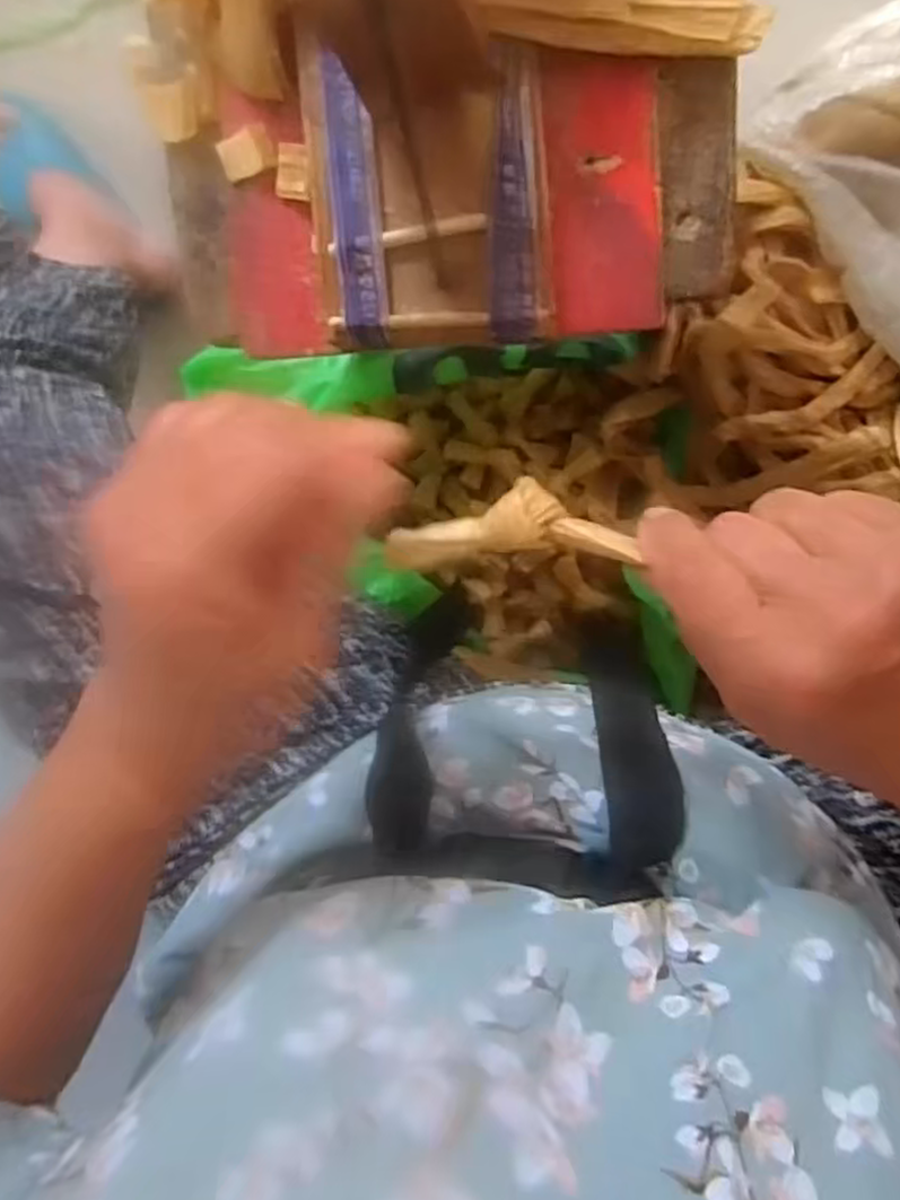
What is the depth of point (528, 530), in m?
0.28
